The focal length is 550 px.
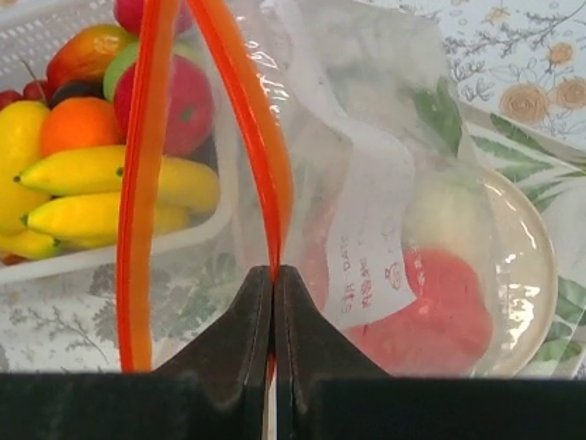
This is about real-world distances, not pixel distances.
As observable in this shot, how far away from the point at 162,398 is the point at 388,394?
0.014 meters

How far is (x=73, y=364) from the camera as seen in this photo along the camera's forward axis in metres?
0.548

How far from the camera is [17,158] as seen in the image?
0.453 metres

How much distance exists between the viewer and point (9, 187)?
18.00 inches

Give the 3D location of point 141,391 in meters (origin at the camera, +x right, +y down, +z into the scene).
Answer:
(-0.009, 0.010, 0.034)

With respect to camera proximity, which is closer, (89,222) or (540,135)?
(89,222)

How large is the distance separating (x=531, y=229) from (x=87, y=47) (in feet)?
1.394

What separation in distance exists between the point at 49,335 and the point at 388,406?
0.597 metres

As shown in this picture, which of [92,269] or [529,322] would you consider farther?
[92,269]

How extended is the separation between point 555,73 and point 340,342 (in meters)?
0.471

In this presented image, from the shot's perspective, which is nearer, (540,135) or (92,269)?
(540,135)

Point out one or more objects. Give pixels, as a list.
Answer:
- zipper (142, 145)

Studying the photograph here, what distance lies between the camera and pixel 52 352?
0.557m

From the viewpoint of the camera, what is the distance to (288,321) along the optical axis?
10.2cm

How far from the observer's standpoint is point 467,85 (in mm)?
499

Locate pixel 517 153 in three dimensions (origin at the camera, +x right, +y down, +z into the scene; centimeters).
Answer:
(19.1, -5.6, 47.2)

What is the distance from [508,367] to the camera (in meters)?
0.429

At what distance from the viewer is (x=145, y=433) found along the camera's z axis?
0.105 ft
